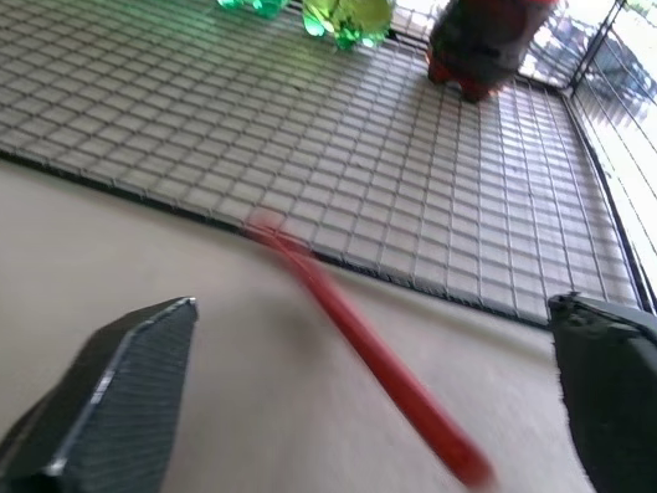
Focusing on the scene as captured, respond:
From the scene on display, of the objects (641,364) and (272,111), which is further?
(272,111)

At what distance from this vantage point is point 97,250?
14.8 cm

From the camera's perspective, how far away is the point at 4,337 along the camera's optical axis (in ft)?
0.389

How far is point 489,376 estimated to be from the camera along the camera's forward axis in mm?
146

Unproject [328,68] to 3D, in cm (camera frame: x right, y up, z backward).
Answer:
(0.0, 10.7, -30.0)

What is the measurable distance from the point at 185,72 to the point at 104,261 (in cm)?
14.3

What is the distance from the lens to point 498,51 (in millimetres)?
286

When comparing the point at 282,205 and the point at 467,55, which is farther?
the point at 467,55

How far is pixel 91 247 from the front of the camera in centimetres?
14.9

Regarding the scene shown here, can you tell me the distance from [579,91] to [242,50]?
234mm

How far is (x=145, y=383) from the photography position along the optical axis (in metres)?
0.075

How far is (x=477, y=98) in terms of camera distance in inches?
12.35

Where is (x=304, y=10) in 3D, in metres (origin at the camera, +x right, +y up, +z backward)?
(-0.016, 0.155, -0.326)

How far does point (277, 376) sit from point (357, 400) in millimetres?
22

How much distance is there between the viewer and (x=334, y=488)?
0.361 ft

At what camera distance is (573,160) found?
0.280m

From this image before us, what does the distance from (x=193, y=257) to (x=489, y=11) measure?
8.74 inches

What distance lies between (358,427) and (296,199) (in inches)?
3.80

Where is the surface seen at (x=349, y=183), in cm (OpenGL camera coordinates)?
(0.9, 2.7, -20.8)

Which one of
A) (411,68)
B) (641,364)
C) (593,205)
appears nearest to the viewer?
(641,364)

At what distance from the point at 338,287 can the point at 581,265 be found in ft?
0.354

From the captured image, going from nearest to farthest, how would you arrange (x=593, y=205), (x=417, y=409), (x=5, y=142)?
(x=417, y=409) → (x=5, y=142) → (x=593, y=205)

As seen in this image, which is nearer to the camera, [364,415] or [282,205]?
[364,415]
